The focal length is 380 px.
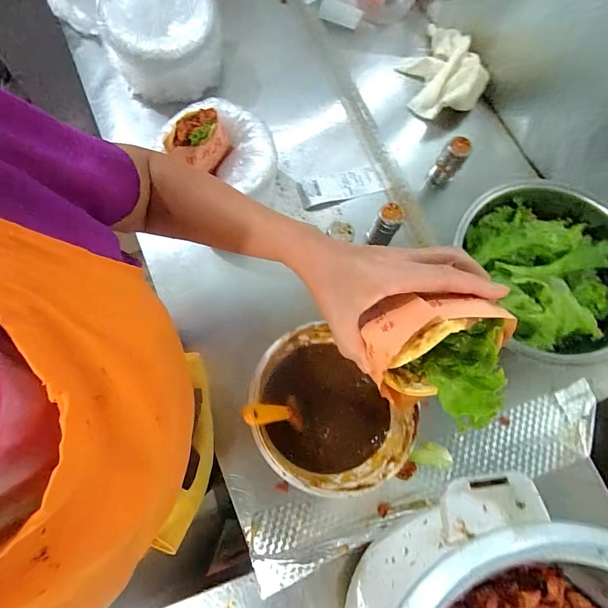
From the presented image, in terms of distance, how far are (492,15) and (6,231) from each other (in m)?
0.899

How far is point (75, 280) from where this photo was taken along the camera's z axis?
227mm

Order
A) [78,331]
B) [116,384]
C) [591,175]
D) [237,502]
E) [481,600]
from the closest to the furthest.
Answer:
[78,331] → [116,384] → [481,600] → [237,502] → [591,175]

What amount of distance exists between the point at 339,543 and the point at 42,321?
481mm

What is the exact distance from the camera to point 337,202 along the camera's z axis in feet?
2.214

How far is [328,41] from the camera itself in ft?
2.634

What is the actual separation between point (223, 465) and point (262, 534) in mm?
107

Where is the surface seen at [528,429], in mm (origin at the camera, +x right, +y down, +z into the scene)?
(328, 189, 584)

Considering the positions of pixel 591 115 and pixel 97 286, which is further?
pixel 591 115

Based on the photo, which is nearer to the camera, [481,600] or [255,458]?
[481,600]

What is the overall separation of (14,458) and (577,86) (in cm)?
85.7

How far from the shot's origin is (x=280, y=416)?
436 mm

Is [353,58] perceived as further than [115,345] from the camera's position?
Yes

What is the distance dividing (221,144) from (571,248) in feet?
1.757

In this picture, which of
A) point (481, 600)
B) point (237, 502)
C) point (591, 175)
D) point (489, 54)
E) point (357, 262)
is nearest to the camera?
point (357, 262)

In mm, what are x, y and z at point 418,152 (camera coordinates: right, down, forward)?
(223, -304, 796)

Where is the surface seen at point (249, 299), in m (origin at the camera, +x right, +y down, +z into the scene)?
(-0.095, -0.007, 0.616)

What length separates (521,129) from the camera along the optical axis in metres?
0.710

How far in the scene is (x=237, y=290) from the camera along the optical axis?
2.027 feet

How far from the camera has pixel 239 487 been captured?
521mm

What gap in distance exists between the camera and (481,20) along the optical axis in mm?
757

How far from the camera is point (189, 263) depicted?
0.614m

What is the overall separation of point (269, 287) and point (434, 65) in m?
0.530
